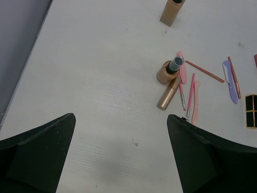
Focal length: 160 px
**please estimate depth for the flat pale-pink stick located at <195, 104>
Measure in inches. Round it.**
14 inches.

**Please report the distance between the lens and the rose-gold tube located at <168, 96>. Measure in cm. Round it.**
34 centimeters.

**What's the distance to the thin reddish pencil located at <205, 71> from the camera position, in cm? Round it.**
37 centimeters.

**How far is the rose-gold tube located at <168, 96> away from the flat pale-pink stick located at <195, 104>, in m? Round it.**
0.07 meters.

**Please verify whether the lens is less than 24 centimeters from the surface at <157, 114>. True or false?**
False.

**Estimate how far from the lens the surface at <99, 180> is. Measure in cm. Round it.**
32 centimeters.

